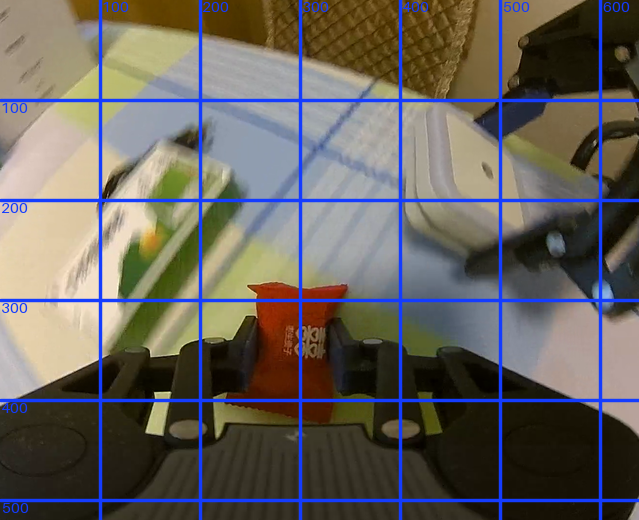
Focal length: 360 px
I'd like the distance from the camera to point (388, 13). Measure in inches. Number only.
21.1
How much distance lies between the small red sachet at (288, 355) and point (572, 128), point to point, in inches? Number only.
30.3
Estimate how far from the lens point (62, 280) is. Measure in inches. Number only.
5.9
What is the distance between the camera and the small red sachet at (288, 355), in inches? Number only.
5.6
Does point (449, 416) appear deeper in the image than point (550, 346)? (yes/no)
No.
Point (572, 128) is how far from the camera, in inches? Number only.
23.2
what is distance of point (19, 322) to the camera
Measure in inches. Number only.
6.6
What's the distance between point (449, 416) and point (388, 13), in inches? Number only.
26.3
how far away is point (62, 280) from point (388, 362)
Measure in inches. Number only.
6.2
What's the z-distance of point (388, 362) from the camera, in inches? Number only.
3.6
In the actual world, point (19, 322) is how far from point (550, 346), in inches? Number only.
12.3
